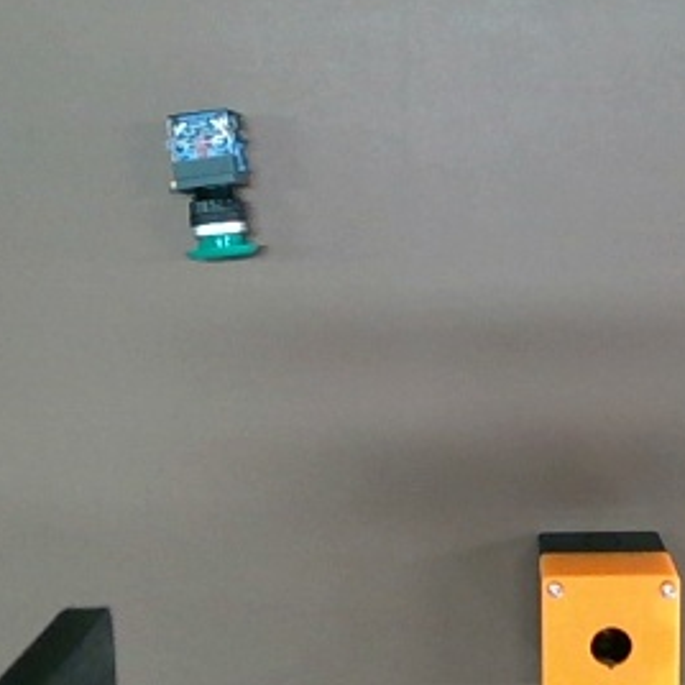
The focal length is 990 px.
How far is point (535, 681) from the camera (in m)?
0.584
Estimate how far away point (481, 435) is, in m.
0.565
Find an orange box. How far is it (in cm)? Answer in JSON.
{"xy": [612, 589], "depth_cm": 51.2}
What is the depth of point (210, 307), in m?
0.558
